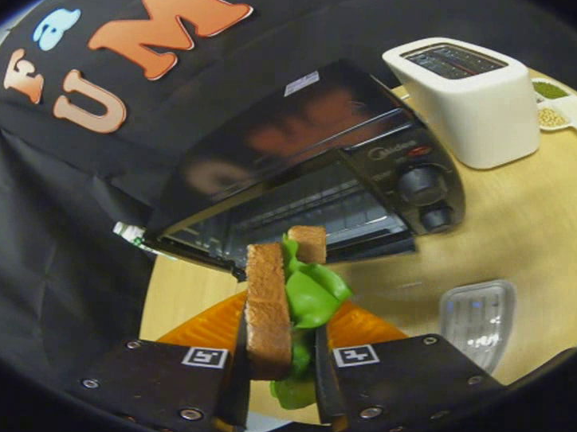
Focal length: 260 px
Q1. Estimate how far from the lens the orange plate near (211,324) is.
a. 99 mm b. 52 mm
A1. a. 99 mm

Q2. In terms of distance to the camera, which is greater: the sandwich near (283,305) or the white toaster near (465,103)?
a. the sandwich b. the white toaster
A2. b. the white toaster

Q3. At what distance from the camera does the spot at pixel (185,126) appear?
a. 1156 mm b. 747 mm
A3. b. 747 mm

